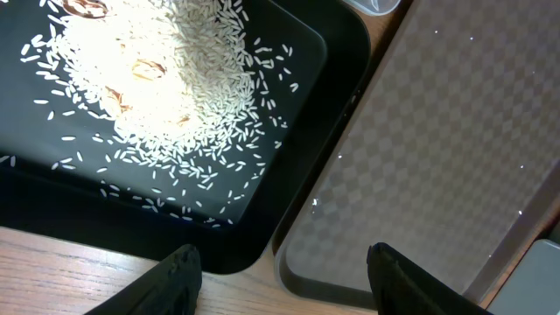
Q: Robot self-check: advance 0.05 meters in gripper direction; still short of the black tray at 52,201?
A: Yes
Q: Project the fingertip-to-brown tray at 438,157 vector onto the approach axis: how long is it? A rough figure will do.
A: Approximately 0.17 meters
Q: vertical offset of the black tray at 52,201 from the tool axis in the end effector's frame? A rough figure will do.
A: Down: 0.03 meters
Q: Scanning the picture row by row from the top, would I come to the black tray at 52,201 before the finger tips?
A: Yes
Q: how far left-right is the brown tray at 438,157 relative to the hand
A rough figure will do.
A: Right: 0.15 meters
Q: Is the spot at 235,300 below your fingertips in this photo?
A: Yes
